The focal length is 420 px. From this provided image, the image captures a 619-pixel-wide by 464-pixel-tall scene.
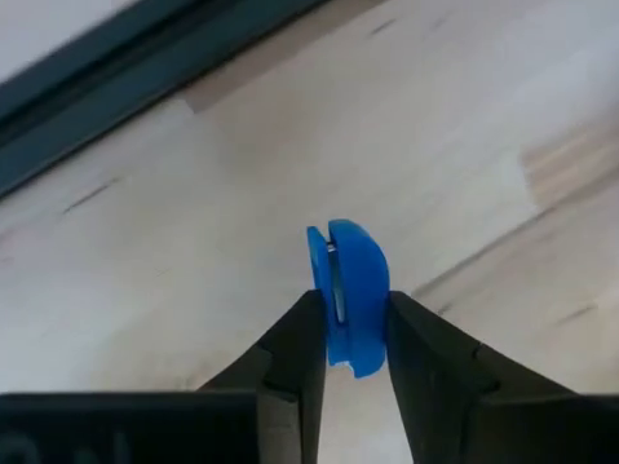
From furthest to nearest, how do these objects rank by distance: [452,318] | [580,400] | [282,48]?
[452,318]
[282,48]
[580,400]

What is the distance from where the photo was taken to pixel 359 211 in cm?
13.7

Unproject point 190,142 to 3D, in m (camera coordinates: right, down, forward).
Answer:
(-0.035, -0.026, 0.125)

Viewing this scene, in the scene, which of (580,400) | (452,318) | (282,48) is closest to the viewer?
(580,400)

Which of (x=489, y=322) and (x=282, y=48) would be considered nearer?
(x=282, y=48)

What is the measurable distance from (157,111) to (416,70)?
0.079 meters

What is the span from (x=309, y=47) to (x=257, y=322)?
8.8 cm

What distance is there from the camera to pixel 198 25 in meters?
0.106

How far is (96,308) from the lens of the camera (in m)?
0.133

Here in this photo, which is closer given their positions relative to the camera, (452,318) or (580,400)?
(580,400)

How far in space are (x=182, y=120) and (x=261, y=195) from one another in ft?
0.104

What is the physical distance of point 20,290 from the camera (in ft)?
0.421

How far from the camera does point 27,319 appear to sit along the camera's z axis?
0.131 m

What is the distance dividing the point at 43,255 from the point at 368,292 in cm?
9.8

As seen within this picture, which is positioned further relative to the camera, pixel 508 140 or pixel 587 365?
pixel 587 365

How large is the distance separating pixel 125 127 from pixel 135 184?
1.6cm

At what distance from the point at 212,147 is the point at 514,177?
0.101 metres

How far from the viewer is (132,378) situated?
13.9 cm

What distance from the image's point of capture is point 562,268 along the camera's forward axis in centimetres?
15.2

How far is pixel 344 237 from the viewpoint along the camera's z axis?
10.3 cm

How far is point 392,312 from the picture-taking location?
94mm

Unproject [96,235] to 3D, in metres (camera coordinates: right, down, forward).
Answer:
(-0.064, 0.001, 0.128)

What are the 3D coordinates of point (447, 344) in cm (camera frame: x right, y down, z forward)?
(2.5, 2.0, 7.3)
